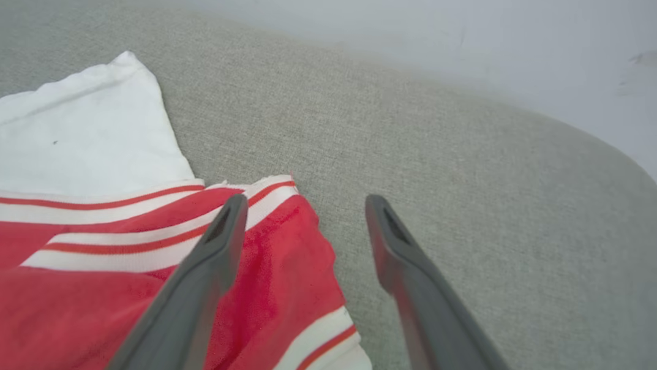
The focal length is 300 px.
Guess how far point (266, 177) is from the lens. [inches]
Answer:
6.6 in.
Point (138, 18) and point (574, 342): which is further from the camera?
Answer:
Point (138, 18).
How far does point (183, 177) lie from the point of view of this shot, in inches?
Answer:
6.5 in.
